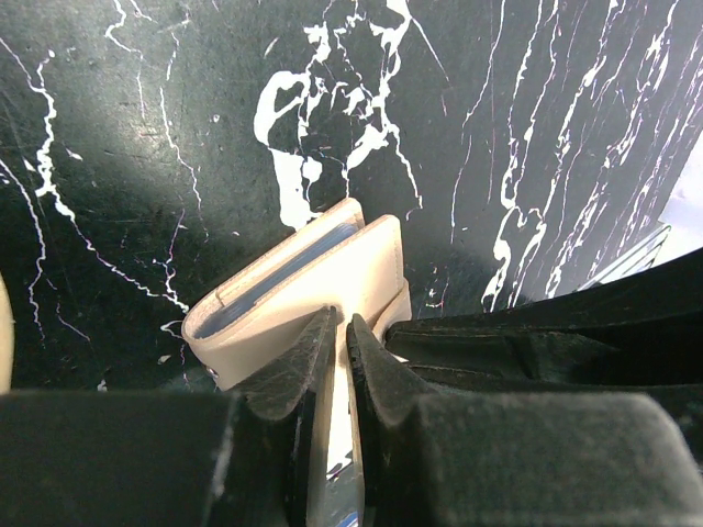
fingertips—the wallet near (341,262) distance? Tell me briefly.
It measures 0.9 inches.
